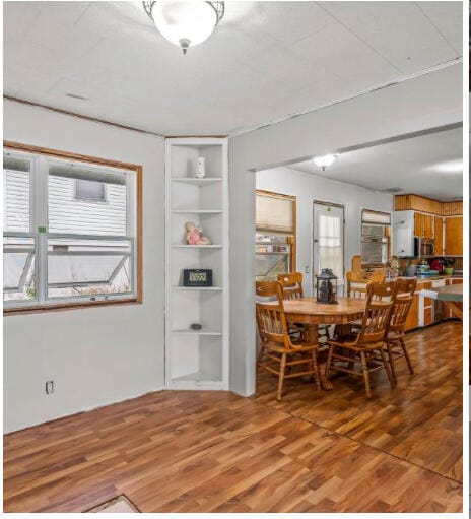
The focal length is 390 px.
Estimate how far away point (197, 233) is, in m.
3.725
